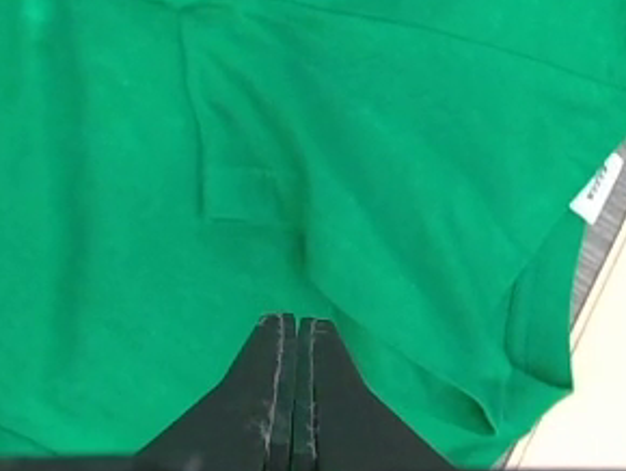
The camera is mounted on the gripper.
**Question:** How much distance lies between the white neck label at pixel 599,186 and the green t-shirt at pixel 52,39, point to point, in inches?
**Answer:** Estimated: 8.9 inches.

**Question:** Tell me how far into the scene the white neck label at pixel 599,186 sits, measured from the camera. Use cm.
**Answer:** I'd estimate 35.7 centimeters.

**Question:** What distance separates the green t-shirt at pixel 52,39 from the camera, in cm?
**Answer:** About 30.1 centimeters from the camera.

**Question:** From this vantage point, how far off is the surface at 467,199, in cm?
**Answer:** Depth: 33.2 centimeters.

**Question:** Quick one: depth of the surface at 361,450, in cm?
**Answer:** The depth is 8.5 centimeters.

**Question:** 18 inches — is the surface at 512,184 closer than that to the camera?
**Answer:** yes

